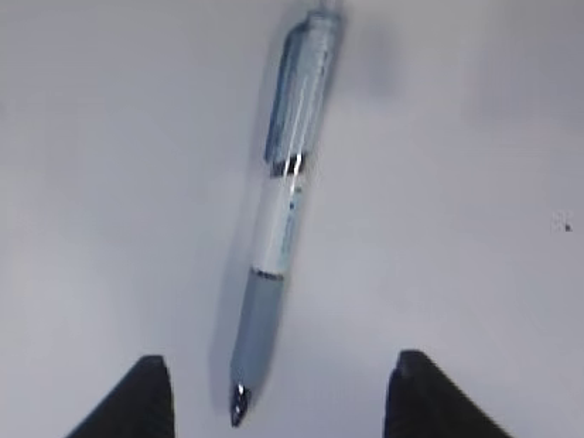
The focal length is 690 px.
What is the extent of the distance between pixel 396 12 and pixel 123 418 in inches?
6.74

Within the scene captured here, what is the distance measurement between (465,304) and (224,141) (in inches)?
3.93

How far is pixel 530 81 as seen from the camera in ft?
0.747

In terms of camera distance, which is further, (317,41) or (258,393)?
(258,393)

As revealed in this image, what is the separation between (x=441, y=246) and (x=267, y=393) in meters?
0.080

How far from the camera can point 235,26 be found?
226mm

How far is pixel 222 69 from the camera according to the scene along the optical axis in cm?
22.8

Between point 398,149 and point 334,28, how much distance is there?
0.044m

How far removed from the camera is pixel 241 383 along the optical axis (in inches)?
9.23

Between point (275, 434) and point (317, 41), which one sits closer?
point (317, 41)

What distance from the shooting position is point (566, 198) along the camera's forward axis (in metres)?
0.234

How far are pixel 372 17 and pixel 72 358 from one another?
155 mm

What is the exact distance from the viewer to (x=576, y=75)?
0.746ft

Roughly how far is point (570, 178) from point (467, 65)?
5.1 cm

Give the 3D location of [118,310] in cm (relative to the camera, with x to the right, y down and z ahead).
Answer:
(-6.1, 3.2, 24.2)

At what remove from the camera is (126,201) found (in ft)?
0.774

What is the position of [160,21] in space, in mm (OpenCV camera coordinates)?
(-43, -64, 226)

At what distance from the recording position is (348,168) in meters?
0.233

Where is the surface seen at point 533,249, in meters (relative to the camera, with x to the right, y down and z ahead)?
(0.082, 0.010, 0.236)

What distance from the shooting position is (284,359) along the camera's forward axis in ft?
0.801

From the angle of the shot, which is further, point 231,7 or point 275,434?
point 275,434
